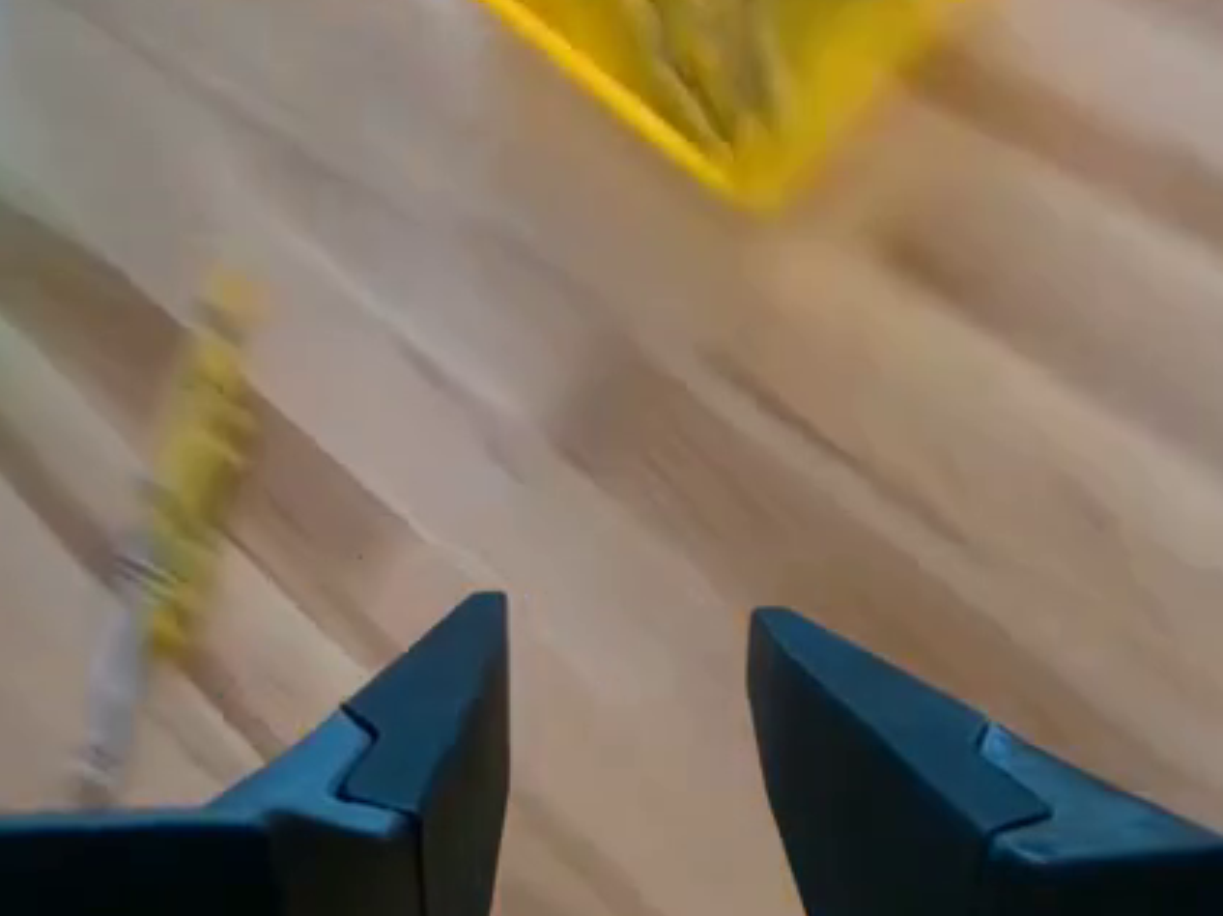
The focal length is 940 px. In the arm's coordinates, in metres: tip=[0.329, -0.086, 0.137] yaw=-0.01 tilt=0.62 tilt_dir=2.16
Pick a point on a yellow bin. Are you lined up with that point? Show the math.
Yellow bin: pixel (737, 47)
Where the gripper would land if lowered vertically: (815, 627)
Error right in the picture ≈ -0.014 m
Error up in the picture ≈ 0.156 m
Picture right, in the arm's axes = (cos(yaw), sin(yaw)) = (cos(-0.01), sin(-0.01)) = (1.000, -0.010)
Picture up, in the arm's axes = (-sin(yaw), cos(yaw)) = (0.010, 1.000)
Move = error right · picture right + error up · picture up = -0.014 · (1.000, -0.010) + 0.156 · (0.010, 1.000) = (-0.012, 0.156) m
Target = tip + move = (0.329, -0.086) + (-0.012, 0.156) = (0.317, 0.070) m
Distance to move = √((-0.012)² + 0.156²) = 0.156 m
Lined up (within 0.02 m)? 0.156 ≥ 0.02, so no
